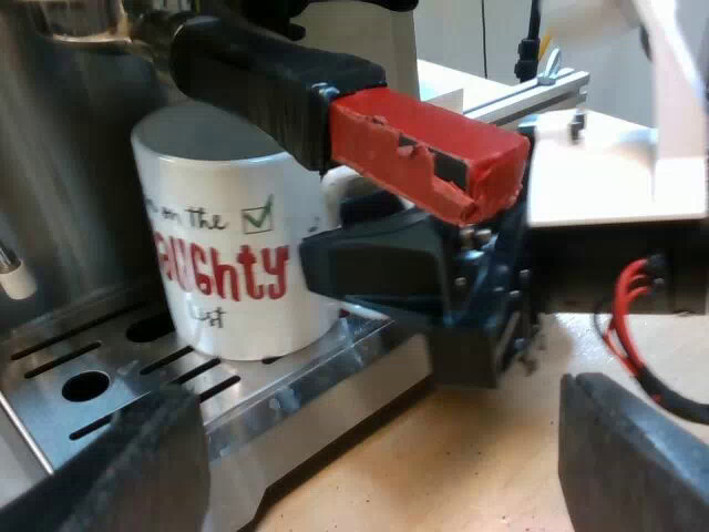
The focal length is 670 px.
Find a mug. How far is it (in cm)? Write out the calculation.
Position in the image: (227, 265)
Edge pixels: (155, 246), (338, 206)
Apparent size = √((338 − 155)² + (246 − 206)²) = 187 px
Real size ≈ 7.6 cm
Depth = focal length × real size ÷ apparent size = 670 × 7.6 ÷ 187 = 27.2 cm
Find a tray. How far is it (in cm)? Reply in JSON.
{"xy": [101, 382], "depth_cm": 29.3}
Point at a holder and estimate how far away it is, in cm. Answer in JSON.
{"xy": [431, 150], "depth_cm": 14.2}
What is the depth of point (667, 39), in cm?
18.9
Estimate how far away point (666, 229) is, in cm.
19.7
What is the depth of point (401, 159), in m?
0.149
